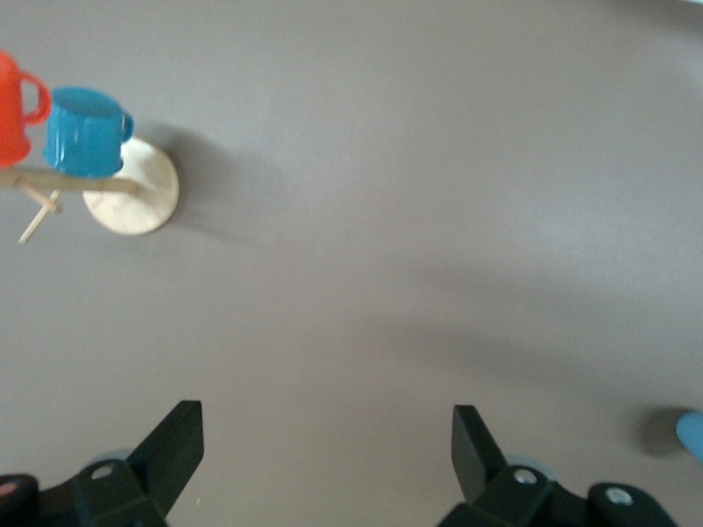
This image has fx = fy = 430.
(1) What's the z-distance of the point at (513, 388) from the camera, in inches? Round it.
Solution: Depth: 24 inches.
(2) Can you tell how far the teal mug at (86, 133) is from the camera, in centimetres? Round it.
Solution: 43 centimetres.
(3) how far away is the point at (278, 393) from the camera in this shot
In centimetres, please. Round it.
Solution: Close to 63 centimetres.
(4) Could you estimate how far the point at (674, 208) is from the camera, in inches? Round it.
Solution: Approximately 23 inches.
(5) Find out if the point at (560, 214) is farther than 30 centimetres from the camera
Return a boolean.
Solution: True
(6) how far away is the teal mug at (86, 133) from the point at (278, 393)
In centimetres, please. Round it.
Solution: About 41 centimetres apart.
